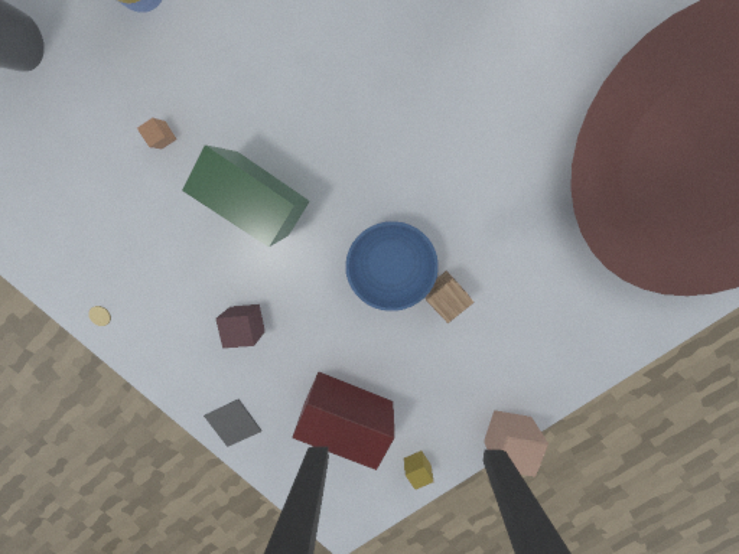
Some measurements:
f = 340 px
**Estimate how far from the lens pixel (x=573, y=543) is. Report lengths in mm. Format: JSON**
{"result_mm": 1633}

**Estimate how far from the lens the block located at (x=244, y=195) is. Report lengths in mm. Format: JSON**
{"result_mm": 256}

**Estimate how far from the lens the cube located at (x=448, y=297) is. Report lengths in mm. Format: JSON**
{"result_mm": 301}

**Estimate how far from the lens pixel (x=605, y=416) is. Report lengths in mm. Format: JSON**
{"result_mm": 1433}

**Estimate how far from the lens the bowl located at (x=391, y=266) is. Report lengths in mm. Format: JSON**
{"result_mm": 322}

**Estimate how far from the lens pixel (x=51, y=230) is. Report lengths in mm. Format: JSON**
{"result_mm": 329}

